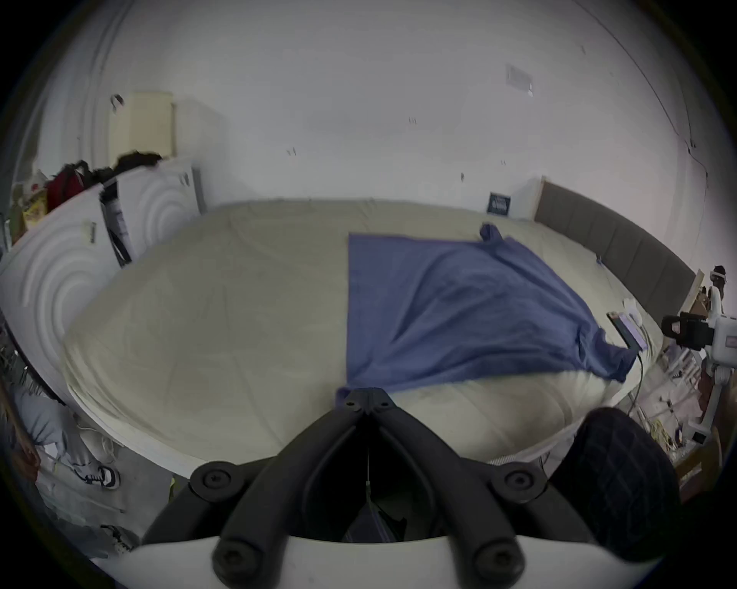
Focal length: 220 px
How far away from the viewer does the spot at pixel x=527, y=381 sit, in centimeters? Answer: 25.9
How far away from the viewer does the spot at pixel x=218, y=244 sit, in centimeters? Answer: 55.2
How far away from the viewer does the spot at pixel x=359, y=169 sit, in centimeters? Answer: 108.4
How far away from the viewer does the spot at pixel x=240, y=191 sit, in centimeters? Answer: 109.5
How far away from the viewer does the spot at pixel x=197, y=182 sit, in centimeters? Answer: 100.8
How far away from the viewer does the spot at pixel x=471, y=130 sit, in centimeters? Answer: 93.6
